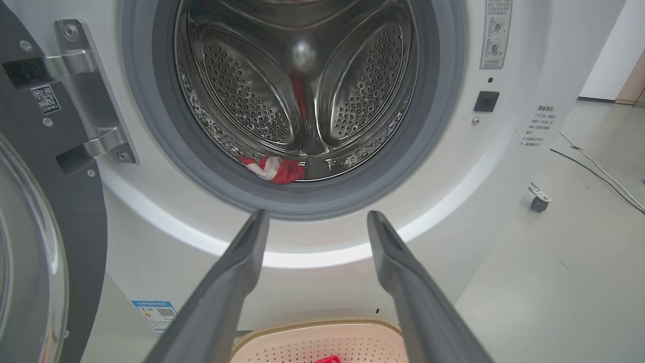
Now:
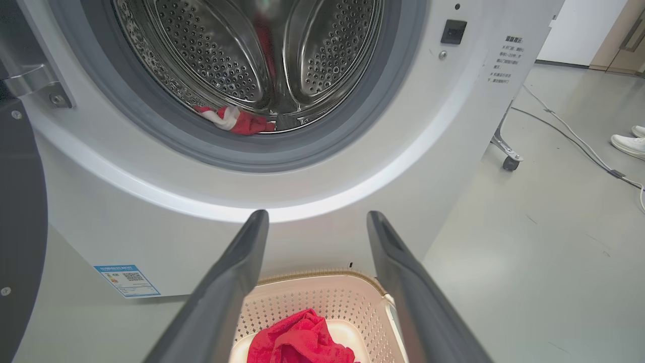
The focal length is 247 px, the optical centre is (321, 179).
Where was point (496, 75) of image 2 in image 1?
[529, 140]
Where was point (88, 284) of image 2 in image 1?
[119, 315]
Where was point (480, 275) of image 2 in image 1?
[513, 327]
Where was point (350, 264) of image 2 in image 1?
[377, 310]
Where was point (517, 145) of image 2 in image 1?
[545, 185]
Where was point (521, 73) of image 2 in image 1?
[553, 137]
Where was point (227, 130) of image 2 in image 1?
[267, 180]
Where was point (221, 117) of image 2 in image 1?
[263, 168]
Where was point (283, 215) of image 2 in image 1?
[313, 261]
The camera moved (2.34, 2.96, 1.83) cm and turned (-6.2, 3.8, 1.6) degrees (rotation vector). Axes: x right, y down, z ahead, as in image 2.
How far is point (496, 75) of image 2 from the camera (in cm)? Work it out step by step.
In image 1: (529, 140)
Lens distortion: small
Corrected for the turn = (529, 140) rotated by (6.2, -3.8, -1.6) degrees = (505, 109)
Parallax in y = 109 - 75 = 34 px
Pixels from centre = 109 - 179 = -70 px
Depth = (focal length * move down - pixels from centre * move ahead) / parallax = (247 * 2.96 - (-70) * 1.83) / 34 = (731.12 - (-128.1)) / 34 = 859.22 / 34 = 25.3 cm
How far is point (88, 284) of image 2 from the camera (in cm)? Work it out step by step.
In image 1: (119, 315)
Lens distortion: too large to triangulate
Estimated depth: about 45.7 cm
